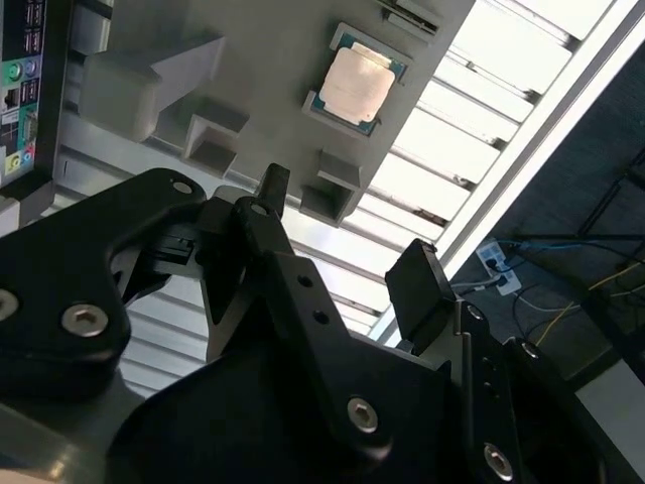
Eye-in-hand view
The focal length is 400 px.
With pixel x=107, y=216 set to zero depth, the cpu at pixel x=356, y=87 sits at 19 centimeters.
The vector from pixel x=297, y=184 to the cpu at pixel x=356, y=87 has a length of 9 centimeters.
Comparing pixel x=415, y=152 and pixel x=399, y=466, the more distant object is pixel x=415, y=152.
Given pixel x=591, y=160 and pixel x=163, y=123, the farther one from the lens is pixel x=591, y=160.
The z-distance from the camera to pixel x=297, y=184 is 33 centimeters.
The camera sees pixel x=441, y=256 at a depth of 37 centimeters.
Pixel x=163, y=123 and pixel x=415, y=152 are 20 centimeters apart.
